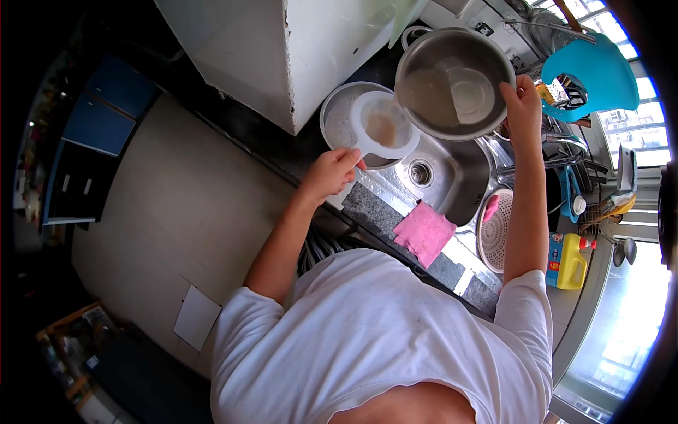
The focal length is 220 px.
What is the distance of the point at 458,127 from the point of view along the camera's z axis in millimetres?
344

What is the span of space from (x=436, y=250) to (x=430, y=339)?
16.29 inches

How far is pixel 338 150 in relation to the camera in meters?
0.34

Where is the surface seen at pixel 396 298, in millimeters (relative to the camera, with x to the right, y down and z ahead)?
(67, 108, 263)

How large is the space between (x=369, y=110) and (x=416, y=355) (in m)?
0.41

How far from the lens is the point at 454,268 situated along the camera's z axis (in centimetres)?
57.9

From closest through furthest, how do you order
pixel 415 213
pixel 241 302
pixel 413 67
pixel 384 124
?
pixel 241 302 → pixel 413 67 → pixel 384 124 → pixel 415 213

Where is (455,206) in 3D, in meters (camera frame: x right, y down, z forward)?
(0.422, -0.035, 0.755)

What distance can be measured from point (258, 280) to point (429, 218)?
442 mm

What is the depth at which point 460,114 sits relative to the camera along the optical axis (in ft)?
1.12

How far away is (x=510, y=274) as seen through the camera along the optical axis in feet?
0.86

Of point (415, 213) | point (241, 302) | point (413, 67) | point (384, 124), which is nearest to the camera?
point (241, 302)

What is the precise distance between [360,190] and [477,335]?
0.40m

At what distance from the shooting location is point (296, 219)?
0.32 meters

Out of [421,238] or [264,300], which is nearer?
[264,300]

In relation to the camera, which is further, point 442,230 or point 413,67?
point 442,230

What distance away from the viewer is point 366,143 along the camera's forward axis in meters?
0.36

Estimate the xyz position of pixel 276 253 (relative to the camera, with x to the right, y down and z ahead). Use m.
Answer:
(-0.103, 0.057, 0.312)

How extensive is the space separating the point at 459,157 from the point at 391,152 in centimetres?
54.0

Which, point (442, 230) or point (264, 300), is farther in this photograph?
point (442, 230)

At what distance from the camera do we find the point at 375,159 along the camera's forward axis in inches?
19.31

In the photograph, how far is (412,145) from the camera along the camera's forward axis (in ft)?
1.28

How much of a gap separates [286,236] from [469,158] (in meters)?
0.74
